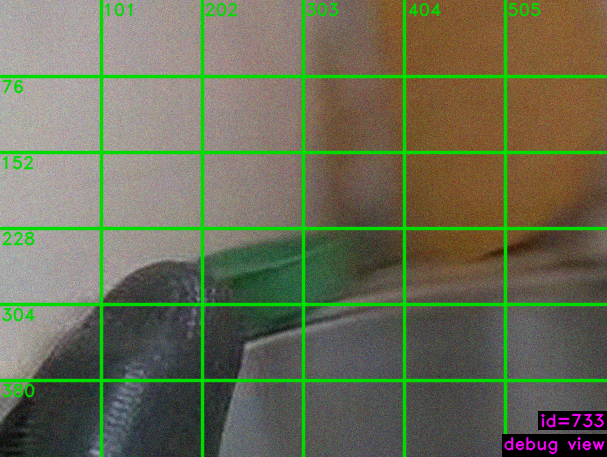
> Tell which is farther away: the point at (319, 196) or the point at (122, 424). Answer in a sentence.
I think the point at (319, 196).
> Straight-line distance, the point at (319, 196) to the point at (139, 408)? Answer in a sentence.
They're about 750 millimeters apart.
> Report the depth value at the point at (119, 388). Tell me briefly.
74 millimeters from the camera.
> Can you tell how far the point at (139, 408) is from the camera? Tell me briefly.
73 millimeters from the camera.
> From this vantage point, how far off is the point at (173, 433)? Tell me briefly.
Somewhere near 80 millimeters.
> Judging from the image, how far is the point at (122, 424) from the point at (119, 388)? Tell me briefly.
About 4 millimeters.
